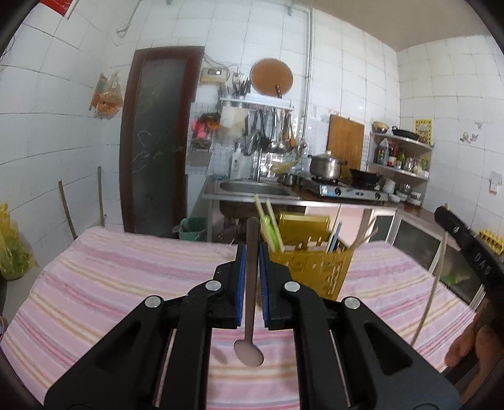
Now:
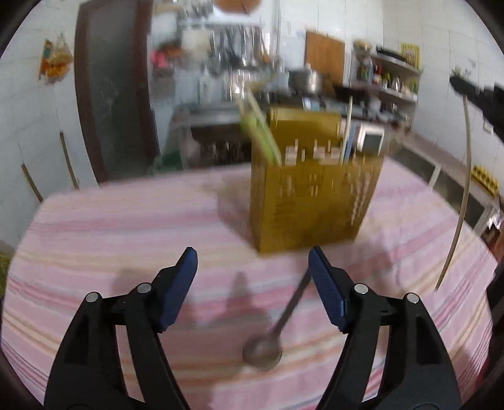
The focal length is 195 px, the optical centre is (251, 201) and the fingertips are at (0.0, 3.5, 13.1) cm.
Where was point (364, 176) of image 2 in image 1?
[338, 262]
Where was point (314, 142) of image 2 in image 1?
[309, 238]
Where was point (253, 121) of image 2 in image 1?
[265, 219]
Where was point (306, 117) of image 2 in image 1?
[306, 218]
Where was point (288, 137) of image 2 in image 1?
[290, 231]
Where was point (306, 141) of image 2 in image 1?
[304, 236]
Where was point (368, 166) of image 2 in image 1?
[341, 256]
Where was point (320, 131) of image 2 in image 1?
[315, 229]
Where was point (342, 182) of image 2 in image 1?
[324, 267]
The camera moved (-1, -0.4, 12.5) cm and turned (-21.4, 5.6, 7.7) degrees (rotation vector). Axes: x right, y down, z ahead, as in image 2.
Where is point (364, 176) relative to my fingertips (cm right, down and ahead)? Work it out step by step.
Same point in image 1: (338, 262)
Lens distortion: noticeable, but triangulation still works here
Corrected for the turn = (338, 262) rotated by (21.4, -5.6, -7.7) degrees = (316, 177)
Shift in x = 316 − 364 = -48 px
Pixels from centre = 316 − 251 = 65 px
Depth = (focal length × move right − pixels from centre × move ahead) ÷ shift = (195 × (-1) − 65 × 12.5) ÷ (-48) = (-195 − 812.5) ÷ (-48) = -1007.5 ÷ (-48) = 21.0 cm
Right of the camera ≈ 13.9 cm
Down from the camera ≈ -3.1 cm
From the fingertips = (right, down, depth) − fingertips = (13.9, -3.1, 21.0) − (0.0, 3.5, 13.1) = (13.9, -6.6, 7.9) cm
Between the fingers? no
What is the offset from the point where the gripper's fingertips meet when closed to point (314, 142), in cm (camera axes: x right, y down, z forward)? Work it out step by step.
Same point in image 1: (309, 238)
Lens distortion: small
Corrected for the turn = (309, 238) rotated by (21.4, -5.6, -7.7) degrees = (288, 158)
Shift in x = 288 − 314 = -26 px
Pixels from centre = 288 − 251 = 37 px
Depth = (focal length × move right − pixels from centre × move ahead) ÷ shift = (195 × (-1) − 37 × 12.5) ÷ (-26) = (-195 − 462.5) ÷ (-26) = -657.5 ÷ (-26) = 25.3 cm
Right of the camera ≈ 8.8 cm
Down from the camera ≈ -8.2 cm
From the fingertips = (right, down, depth) − fingertips = (8.8, -8.2, 25.3) − (0.0, 3.5, 13.1) = (8.8, -11.7, 12.2) cm
Between the fingers? no
